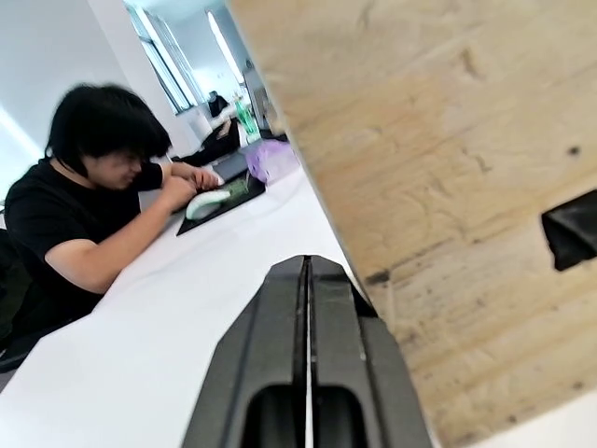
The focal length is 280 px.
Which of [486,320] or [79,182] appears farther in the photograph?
[79,182]

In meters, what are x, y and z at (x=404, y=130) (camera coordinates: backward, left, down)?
(-0.066, -0.023, -0.027)

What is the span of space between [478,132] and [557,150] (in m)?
0.02

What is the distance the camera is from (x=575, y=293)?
81 millimetres

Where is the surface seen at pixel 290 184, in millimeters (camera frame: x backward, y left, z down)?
(-585, 29, -124)

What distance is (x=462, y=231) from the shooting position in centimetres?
7.2

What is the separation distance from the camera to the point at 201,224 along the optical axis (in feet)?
2.05

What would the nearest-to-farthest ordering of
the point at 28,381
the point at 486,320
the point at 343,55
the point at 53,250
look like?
1. the point at 343,55
2. the point at 486,320
3. the point at 28,381
4. the point at 53,250

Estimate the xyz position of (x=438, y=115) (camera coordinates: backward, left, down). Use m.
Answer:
(-0.065, -0.031, -0.030)

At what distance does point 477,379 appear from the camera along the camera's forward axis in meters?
0.09

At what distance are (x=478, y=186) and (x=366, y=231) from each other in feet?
0.10

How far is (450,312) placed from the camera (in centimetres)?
8.0

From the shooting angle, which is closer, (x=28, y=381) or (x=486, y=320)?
(x=486, y=320)

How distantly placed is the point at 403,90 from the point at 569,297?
0.249 ft

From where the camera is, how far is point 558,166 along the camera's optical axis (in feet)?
0.23

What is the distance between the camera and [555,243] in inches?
2.86

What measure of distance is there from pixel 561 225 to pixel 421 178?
36 mm

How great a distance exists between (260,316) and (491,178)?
2.56 inches

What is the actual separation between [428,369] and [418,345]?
10 mm

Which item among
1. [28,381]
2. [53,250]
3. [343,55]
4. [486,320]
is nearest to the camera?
[343,55]

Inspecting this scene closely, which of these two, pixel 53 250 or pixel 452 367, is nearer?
pixel 452 367

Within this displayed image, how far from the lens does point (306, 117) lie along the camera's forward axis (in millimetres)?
65

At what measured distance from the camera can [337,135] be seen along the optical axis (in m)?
0.07
